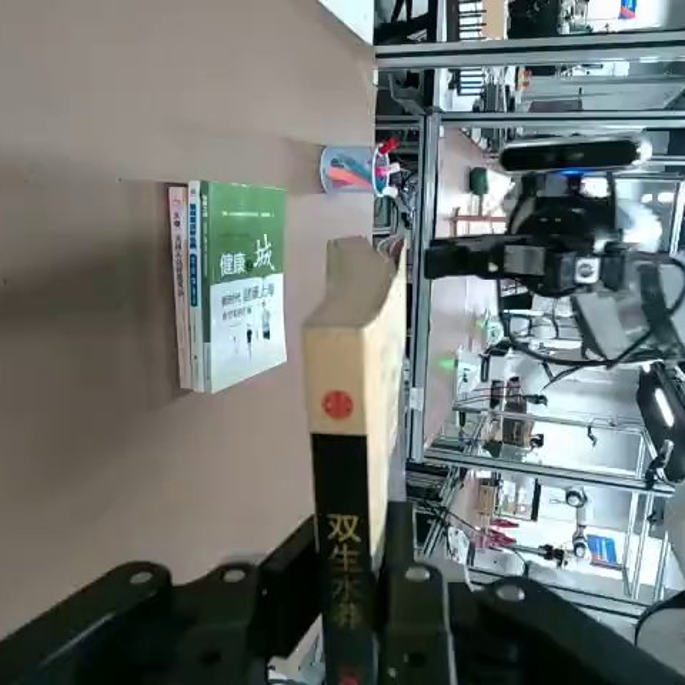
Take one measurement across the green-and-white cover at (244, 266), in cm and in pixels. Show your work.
Real span ≈ 23.5 cm
Opposite edges: (244, 184), (244, 378)
Span in the image = 378 - 184 = 194 px
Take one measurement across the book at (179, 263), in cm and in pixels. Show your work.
Real span ≈ 22.5 cm
Opposite edges: (177, 186), (183, 387)
Span in the image = √((183 - 177)² + (387 - 186)²) = 201 px
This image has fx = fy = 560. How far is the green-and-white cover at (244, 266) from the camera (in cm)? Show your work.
Distance = focal length · real span / span in the image = 560 · 23.5 / 194 = 67.8 cm
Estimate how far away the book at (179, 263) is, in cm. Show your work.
Distance = focal length · real span / span in the image = 560 · 22.5 / 201 = 62.7 cm
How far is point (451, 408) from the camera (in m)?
2.48
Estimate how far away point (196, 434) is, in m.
0.69
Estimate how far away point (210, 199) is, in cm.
59.0
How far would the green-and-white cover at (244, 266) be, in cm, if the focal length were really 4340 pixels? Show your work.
Distance = focal length · real span / span in the image = 4340 · 23.5 / 194 = 525.7 cm
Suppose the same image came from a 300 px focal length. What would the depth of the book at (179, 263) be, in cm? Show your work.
Distance = focal length · real span / span in the image = 300 · 22.5 / 201 = 33.6 cm
